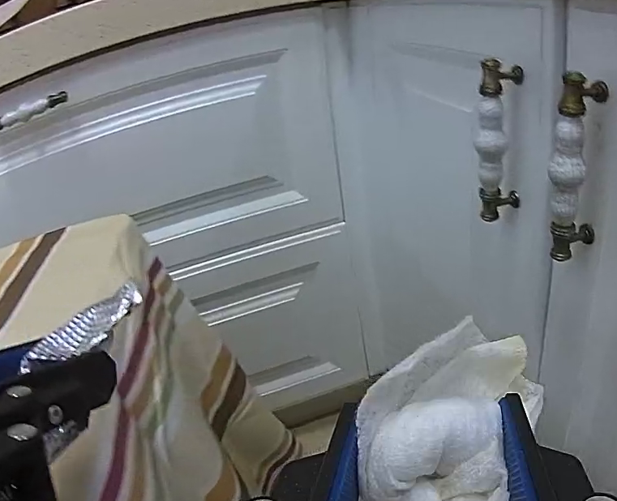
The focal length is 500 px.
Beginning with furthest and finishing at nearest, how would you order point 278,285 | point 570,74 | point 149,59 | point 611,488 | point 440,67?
1. point 278,285
2. point 149,59
3. point 440,67
4. point 611,488
5. point 570,74

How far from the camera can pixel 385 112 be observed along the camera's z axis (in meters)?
0.572

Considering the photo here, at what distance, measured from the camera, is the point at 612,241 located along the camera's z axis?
261 millimetres

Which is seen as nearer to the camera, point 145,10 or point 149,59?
point 145,10

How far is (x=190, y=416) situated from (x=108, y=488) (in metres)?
0.140

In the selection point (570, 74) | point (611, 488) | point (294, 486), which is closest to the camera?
point (294, 486)

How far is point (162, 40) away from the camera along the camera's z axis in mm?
560

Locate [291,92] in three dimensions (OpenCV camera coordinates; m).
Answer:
(-0.029, -0.208, 0.639)

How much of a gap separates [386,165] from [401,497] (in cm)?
54.1

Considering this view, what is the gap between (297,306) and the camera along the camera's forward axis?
0.786m

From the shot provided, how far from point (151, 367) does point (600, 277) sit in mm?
317

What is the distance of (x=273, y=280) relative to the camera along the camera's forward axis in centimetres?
75.4

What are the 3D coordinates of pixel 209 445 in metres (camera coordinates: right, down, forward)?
(-0.087, 0.154, 0.381)

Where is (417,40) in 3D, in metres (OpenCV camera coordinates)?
(0.095, -0.205, 0.445)

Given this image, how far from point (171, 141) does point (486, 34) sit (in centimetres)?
42.5

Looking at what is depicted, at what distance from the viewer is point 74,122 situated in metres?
0.576

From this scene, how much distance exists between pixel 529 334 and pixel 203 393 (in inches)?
12.41

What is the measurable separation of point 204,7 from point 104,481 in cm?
51.1

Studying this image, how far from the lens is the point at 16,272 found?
1.333ft

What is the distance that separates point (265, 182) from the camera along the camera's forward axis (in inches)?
27.08

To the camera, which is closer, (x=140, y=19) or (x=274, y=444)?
(x=140, y=19)

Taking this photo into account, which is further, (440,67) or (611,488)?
(440,67)

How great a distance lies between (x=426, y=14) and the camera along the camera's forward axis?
411 millimetres
